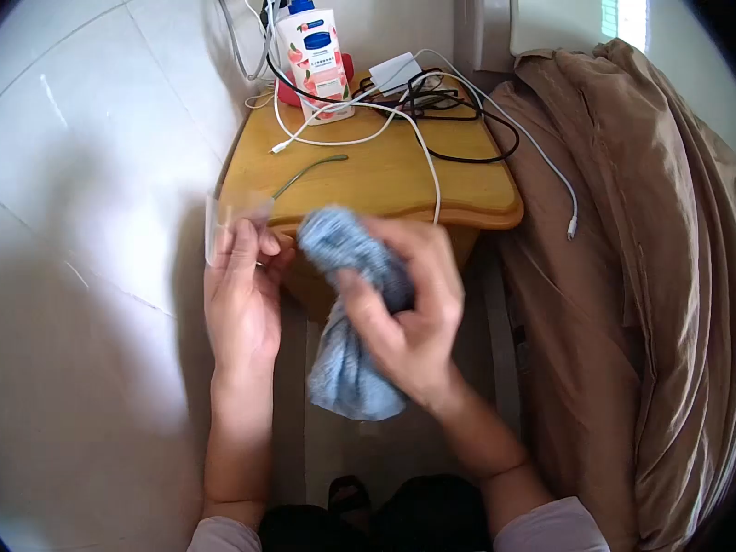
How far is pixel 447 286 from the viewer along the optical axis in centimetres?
18.6

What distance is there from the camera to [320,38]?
9.60 inches

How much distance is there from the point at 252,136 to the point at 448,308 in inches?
15.54

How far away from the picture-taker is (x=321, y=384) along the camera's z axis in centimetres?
23.5

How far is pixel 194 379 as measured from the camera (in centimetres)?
26.1

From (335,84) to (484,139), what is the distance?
0.215 metres

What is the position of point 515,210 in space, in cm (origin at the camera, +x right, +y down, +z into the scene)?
(17.2, -7.6, 29.0)

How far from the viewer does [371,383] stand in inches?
8.81

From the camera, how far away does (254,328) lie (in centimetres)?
20.8

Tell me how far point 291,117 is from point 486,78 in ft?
1.140

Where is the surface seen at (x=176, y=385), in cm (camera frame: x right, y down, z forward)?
(-20.8, 12.0, 24.0)

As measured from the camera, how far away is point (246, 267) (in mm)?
213

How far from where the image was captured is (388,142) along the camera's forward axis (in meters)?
0.338

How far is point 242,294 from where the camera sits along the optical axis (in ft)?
0.664

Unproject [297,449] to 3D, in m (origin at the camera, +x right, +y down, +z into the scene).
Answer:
(-0.177, 0.452, 0.620)

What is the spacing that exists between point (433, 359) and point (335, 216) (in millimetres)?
121

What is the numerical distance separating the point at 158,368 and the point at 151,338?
0.032 meters
